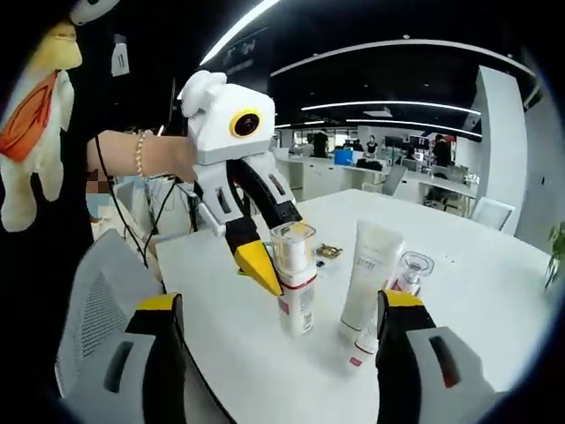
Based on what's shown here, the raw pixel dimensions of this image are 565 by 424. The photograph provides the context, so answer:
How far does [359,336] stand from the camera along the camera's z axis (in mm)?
148

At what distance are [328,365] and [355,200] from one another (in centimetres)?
86.7

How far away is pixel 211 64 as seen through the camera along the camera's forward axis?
67.0 centimetres

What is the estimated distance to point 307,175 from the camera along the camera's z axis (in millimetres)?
3206

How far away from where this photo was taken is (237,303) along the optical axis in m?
0.315

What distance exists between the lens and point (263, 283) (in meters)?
0.137

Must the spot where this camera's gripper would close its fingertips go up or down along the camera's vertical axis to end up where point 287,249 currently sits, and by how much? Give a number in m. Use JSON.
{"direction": "up", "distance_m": 0.030}

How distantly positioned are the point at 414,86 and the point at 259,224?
4.333 meters

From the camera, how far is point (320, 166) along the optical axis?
2944 millimetres

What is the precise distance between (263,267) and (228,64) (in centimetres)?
86.2

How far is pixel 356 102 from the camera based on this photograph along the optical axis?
4.255 m

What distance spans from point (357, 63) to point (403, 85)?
125.9cm

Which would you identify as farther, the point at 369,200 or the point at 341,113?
the point at 341,113

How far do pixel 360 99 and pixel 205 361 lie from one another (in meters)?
5.567

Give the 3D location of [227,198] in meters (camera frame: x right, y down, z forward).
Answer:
(-0.045, -0.012, 0.154)

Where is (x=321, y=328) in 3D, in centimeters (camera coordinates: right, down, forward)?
(6.8, 18.8, 25.6)

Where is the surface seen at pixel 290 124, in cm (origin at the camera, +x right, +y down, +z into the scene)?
(34.4, -278.3, 546.7)

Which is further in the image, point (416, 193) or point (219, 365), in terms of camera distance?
point (416, 193)

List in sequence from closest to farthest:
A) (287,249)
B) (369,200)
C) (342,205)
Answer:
(287,249), (342,205), (369,200)

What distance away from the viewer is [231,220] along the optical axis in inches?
5.74

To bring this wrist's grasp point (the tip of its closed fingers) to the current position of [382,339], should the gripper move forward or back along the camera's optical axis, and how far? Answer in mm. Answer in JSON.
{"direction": "back", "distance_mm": 64}

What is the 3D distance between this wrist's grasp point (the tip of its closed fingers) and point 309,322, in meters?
0.062

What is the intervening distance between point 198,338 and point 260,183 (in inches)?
10.33

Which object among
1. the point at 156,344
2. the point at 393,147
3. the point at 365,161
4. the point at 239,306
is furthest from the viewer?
the point at 393,147

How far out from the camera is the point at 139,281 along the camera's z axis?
271 millimetres

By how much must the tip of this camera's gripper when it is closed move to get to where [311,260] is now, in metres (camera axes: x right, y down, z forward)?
(0.012, -0.020, 0.009)

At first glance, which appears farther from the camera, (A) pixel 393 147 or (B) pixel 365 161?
(A) pixel 393 147
